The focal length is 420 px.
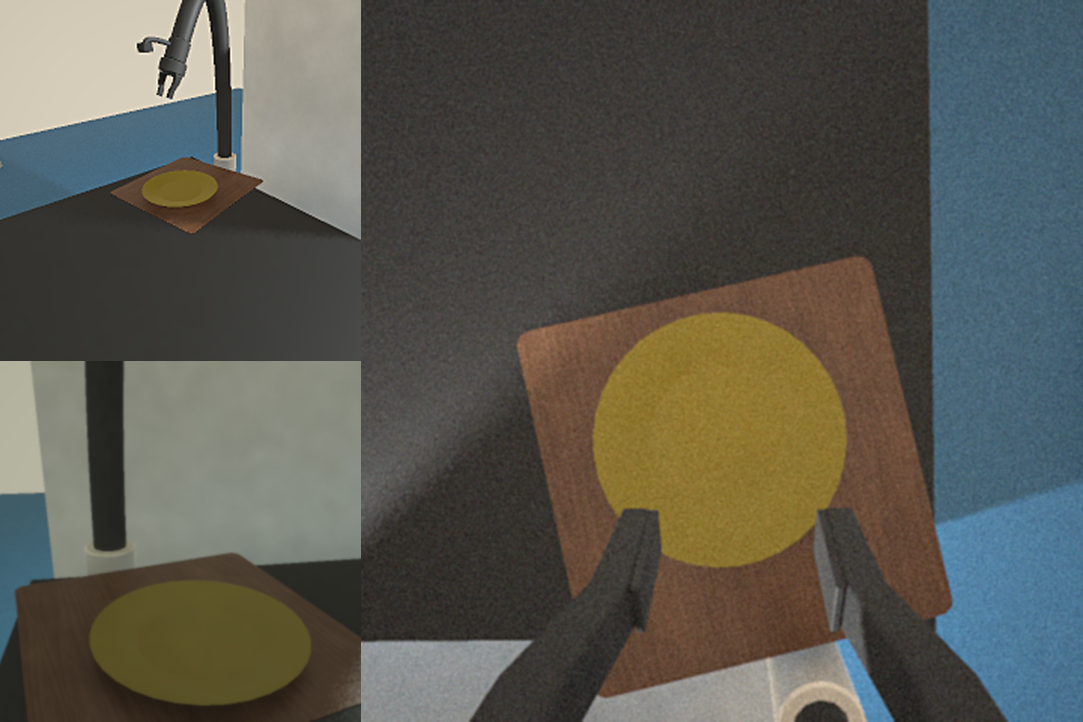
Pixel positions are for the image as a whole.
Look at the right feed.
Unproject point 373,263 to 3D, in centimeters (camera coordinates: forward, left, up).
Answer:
(45.7, 36.5, 10.1)

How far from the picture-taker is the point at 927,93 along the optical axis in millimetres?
447

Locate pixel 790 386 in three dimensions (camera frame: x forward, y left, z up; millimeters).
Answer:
(430, -72, -28)

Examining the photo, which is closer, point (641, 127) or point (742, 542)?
point (742, 542)

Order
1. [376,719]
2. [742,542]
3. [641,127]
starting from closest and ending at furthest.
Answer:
[742,542], [641,127], [376,719]

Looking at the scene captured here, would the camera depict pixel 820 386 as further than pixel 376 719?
No

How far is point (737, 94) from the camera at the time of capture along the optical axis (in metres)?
0.45

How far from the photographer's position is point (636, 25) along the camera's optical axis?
1.501 ft

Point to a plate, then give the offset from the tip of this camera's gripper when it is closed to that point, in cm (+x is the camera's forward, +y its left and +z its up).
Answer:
(721,438), offset (31.3, 0.5, -3.2)

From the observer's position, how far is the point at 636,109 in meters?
0.46

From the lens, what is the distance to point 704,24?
0.46 metres

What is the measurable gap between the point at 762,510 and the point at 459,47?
1.927ft

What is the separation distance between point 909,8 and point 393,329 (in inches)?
25.71

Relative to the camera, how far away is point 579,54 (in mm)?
458

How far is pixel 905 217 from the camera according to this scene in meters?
0.44

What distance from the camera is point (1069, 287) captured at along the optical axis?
1298 millimetres

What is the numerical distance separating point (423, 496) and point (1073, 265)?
5.681 ft

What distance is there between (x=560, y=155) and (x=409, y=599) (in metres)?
0.49
